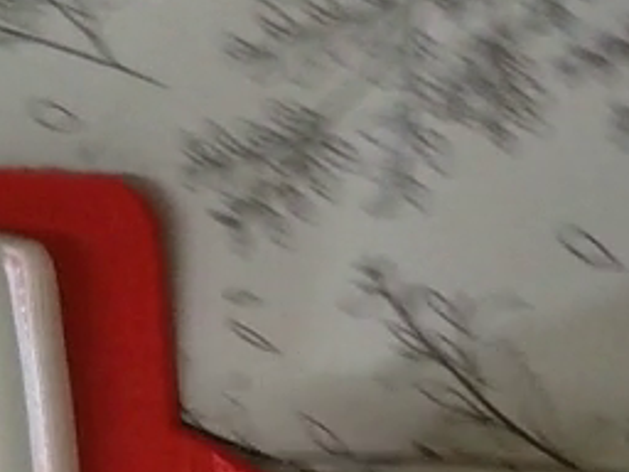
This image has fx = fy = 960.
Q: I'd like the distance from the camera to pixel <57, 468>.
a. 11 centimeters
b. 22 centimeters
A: a
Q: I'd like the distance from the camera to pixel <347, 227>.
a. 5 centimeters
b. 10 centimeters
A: b
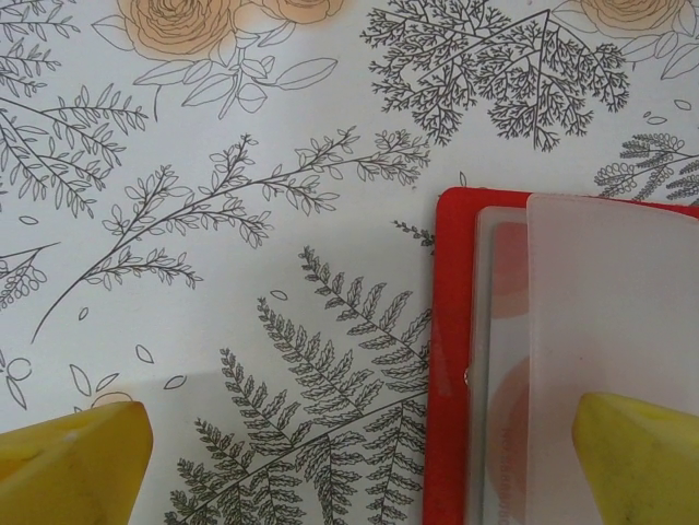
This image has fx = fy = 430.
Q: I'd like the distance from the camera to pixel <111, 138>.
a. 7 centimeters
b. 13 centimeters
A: b
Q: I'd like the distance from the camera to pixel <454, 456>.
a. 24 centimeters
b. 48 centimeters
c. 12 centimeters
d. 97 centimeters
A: c
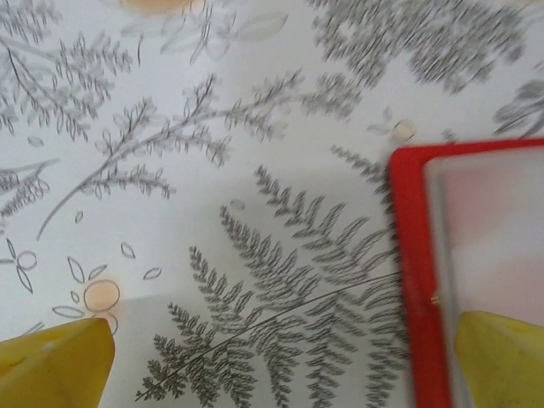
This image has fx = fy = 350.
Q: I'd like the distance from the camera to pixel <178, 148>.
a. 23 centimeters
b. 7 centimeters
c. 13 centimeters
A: c
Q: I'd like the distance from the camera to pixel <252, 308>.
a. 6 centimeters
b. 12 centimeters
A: b
